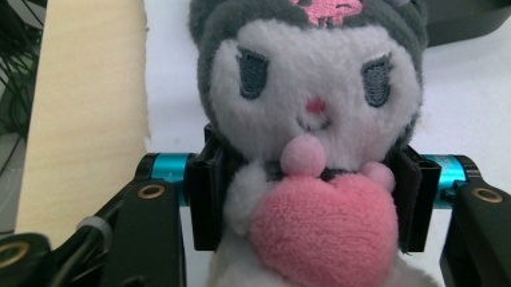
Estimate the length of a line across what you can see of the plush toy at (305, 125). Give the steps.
Actual span ≈ 5.3 cm
Edges: (215, 129), (415, 122)
Span in pixels = √((415 - 215)² + (129 - 122)²) = 200 px
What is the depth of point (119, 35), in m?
0.254
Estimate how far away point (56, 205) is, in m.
0.182
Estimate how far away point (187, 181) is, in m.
0.077
